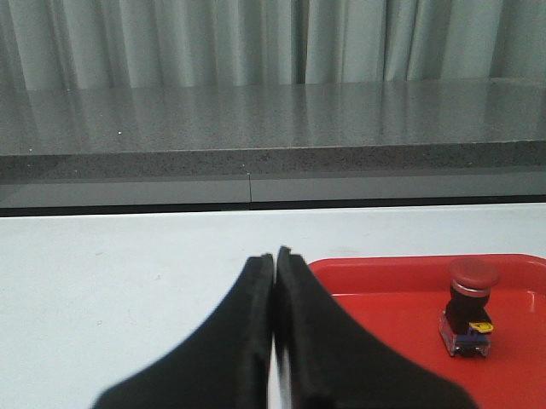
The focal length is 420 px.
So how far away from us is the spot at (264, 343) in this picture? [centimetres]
The spot at (264, 343) sits about 7.1 cm away.

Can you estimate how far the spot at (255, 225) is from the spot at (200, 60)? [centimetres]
Looks like 63.5 cm.

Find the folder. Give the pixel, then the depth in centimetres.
I don't see any folder in this image.

